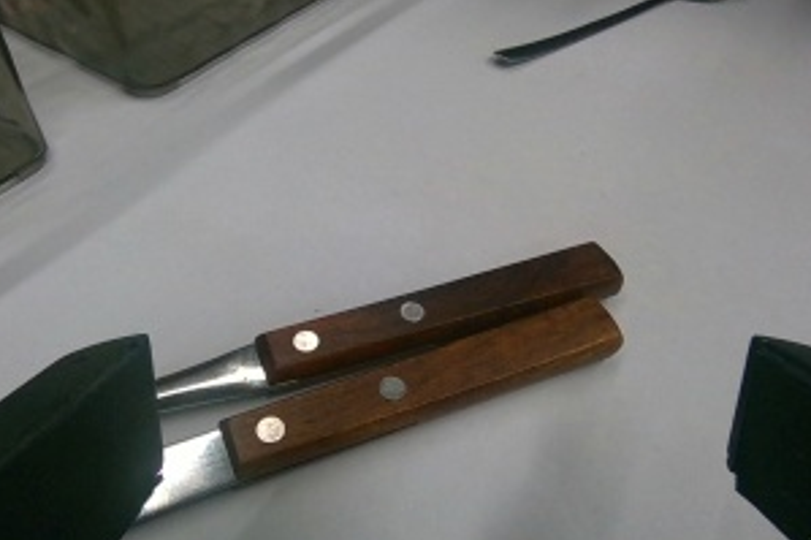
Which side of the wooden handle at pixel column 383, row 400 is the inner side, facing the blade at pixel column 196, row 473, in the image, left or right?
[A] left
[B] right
A

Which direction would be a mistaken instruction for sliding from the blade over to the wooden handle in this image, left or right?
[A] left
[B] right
A

